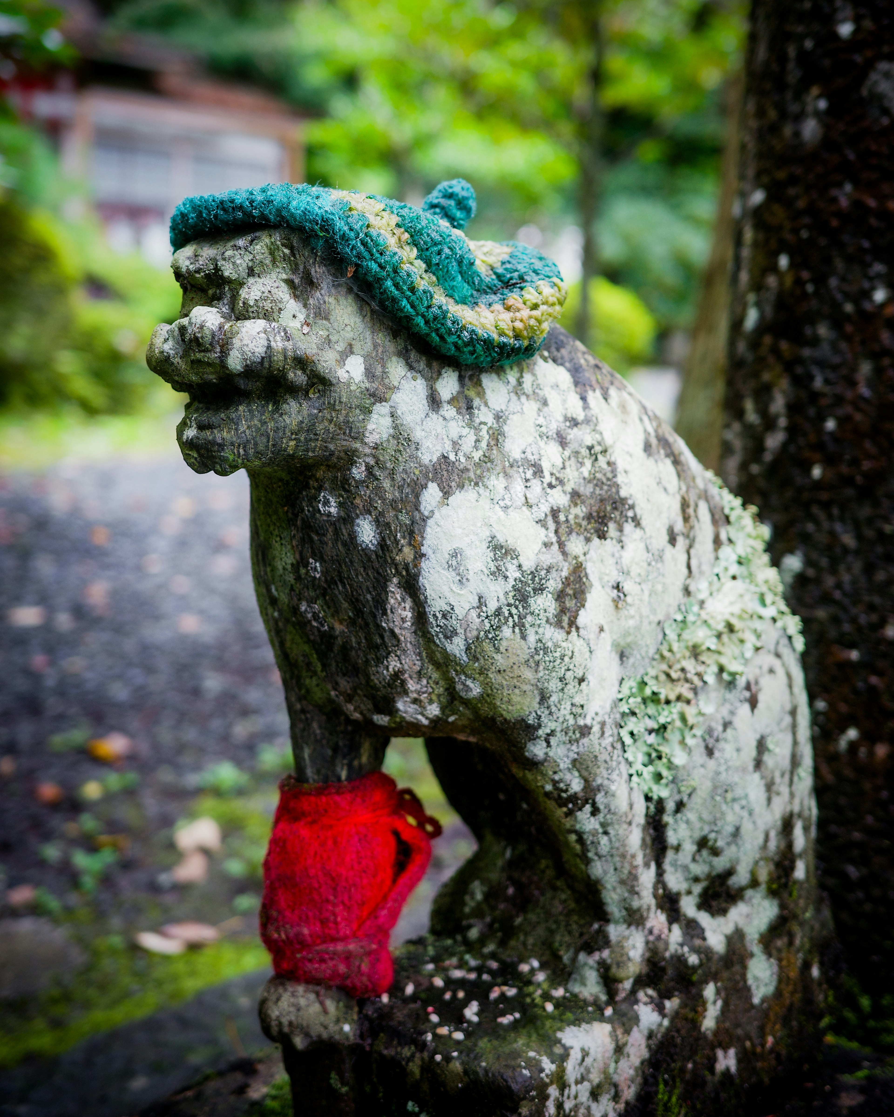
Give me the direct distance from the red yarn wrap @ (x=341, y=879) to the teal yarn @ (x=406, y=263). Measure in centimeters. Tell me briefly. Close to 34.3 cm.
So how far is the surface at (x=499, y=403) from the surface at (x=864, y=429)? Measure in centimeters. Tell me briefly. I'd say 32.5 cm.
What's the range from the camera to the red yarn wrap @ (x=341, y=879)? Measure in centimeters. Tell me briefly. The red yarn wrap @ (x=341, y=879) sits about 65.1 cm away.
